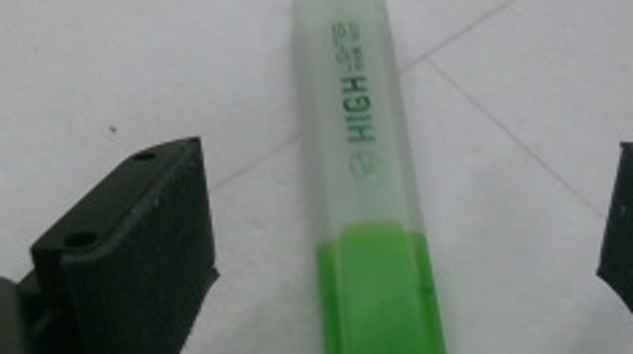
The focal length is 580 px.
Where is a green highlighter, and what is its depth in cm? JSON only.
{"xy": [374, 210], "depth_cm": 12.7}
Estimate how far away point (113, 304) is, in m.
0.07
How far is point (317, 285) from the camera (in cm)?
13.2
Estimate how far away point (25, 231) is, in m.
0.14
